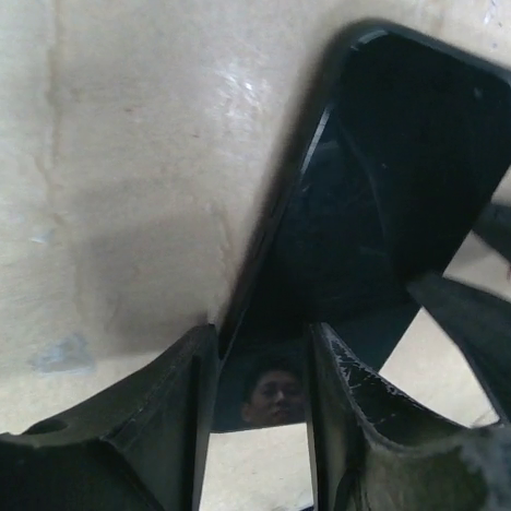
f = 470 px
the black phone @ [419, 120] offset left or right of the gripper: 4.3 cm right
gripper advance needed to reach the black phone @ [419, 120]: 2.6 cm
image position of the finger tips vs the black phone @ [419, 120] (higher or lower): lower
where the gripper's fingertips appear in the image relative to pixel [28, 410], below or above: above
